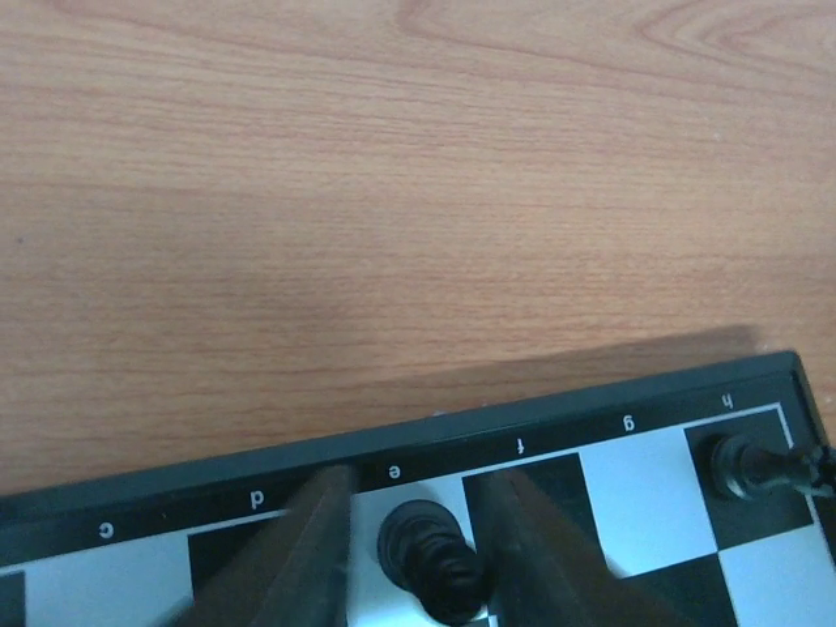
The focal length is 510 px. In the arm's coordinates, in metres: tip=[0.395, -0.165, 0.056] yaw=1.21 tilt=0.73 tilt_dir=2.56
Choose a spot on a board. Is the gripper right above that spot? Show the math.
Board: at (114, 549)
Spot straight below the gripper: (401, 494)
Offset right in the image ≈ -0.061 m
Offset up in the image ≈ -0.010 m
Image right, in the arm's axes = (cos(yaw), sin(yaw)) = (cos(1.21), sin(1.21)) = (0.353, 0.936)
Image up, in the arm's axes = (-sin(yaw), cos(yaw)) = (-0.936, 0.353)
Move = offset right × image right + offset up × image up = -0.061 × (0.353, 0.936) + (-0.010) × (-0.936, 0.353) = (-0.012, -0.061) m
New position = tip + move = (0.395, -0.165) + (-0.012, -0.061) = (0.383, -0.226) m
Length of the move = √((-0.012)² + (-0.061)²) = 0.062 m
Lined up (within 0.02 m)? 0.062 ≥ 0.02, so no
